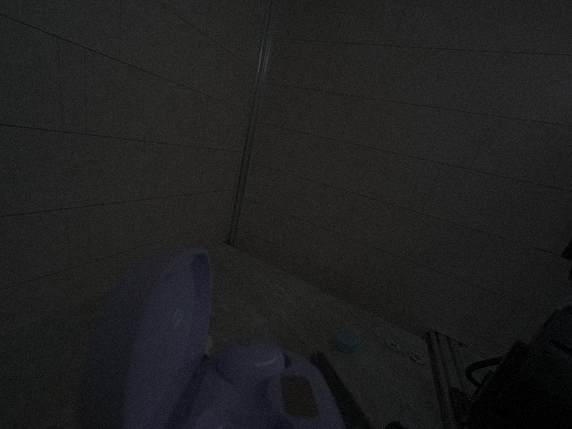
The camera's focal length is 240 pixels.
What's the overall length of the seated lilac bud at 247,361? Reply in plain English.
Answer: I'd put the seated lilac bud at 247,361 at 2.2 centimeters.
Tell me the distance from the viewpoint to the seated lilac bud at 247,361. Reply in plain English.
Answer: About 7.6 centimeters.
